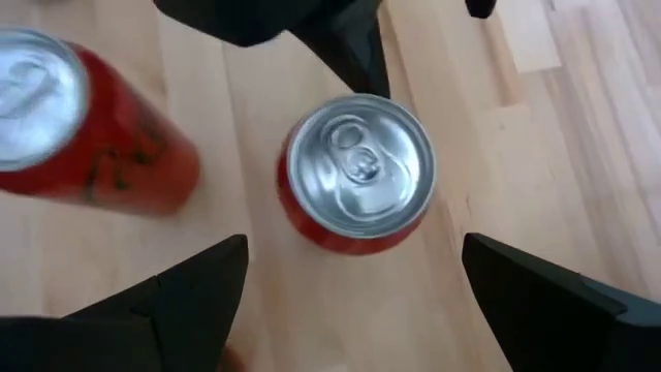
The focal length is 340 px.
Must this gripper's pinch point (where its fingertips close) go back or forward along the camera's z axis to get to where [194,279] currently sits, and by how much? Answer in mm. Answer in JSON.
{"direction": "back", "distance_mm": 36}

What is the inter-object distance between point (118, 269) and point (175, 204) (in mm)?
65

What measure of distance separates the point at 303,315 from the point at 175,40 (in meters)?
0.227

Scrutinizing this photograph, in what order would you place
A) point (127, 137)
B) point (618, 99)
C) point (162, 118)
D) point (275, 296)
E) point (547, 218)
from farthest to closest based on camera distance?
point (618, 99)
point (547, 218)
point (275, 296)
point (162, 118)
point (127, 137)

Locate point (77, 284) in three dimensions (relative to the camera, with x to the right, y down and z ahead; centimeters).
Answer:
(-16.6, 6.4, 22.1)

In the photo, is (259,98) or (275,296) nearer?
(275,296)

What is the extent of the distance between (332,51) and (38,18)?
0.893 feet

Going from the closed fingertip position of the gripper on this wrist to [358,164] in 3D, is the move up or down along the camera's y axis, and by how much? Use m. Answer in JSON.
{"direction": "up", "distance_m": 0.027}

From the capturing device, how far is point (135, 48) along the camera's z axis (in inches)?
10.04

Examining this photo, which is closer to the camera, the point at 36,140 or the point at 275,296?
the point at 36,140

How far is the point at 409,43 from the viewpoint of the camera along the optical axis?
27.1 centimetres

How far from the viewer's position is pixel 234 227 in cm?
23.5

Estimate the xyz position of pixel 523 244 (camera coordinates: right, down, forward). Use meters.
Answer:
(0.145, 0.041, 0.246)

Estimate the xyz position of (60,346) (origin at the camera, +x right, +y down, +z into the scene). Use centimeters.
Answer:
(-3.3, 2.0, 4.1)

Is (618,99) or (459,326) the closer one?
(459,326)

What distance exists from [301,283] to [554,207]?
19.9 centimetres

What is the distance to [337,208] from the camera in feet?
0.371

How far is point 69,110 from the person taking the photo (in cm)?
11.9

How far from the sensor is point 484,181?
0.831 feet

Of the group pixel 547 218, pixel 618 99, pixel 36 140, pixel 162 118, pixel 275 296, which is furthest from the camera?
pixel 618 99

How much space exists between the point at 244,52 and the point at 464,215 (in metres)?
0.209

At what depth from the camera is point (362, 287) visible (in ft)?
0.764

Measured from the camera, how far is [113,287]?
0.222 meters

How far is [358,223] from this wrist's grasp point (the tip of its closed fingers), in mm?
8

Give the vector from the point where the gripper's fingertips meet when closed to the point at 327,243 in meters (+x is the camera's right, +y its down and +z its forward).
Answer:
(-0.010, 0.001, 0.009)

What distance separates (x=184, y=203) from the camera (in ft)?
0.741
